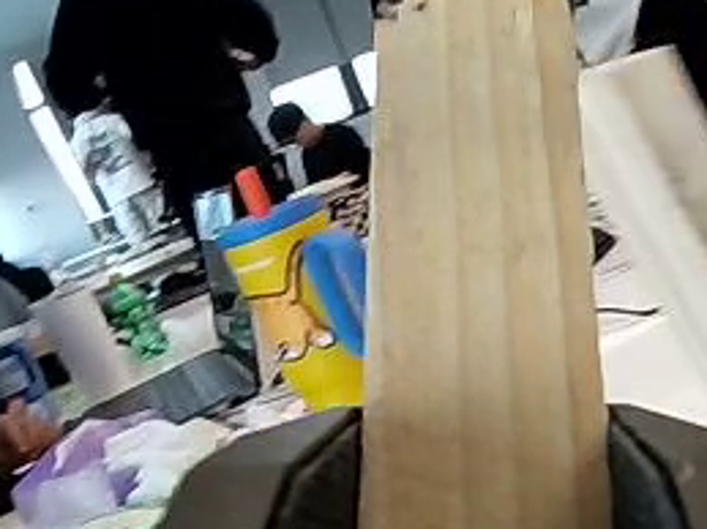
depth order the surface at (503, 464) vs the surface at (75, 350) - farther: surface at (75, 350)
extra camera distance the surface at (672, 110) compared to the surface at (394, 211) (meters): 0.080
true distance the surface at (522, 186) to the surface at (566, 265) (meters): 0.012
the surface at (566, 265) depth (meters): 0.100
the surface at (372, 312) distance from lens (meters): 0.100
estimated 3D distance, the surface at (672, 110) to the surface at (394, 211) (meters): 0.109
